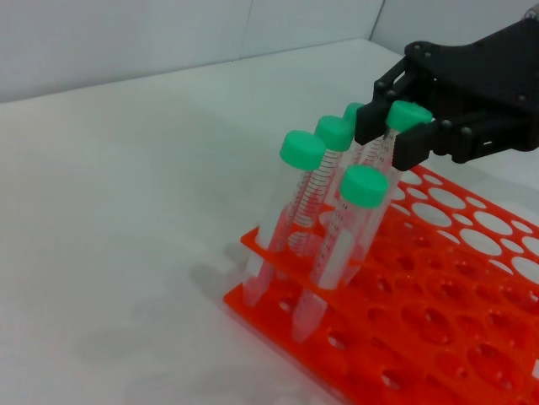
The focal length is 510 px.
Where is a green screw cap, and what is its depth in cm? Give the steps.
Position in the image: (364, 186)
Endpoints: (343, 177), (384, 195)
Size in the image = √((384 − 343)² + (195 − 177)²) = 45 px
Actual size ≈ 2.1 cm
Depth = focal length × actual size / size in the image = 510 × 2.1 / 45 = 23.8 cm
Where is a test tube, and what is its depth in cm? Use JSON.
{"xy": [301, 149], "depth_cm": 24.8}
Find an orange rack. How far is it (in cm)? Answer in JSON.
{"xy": [434, 321], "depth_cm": 29.0}
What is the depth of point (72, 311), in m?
0.28
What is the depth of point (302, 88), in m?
0.65
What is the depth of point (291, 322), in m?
0.30
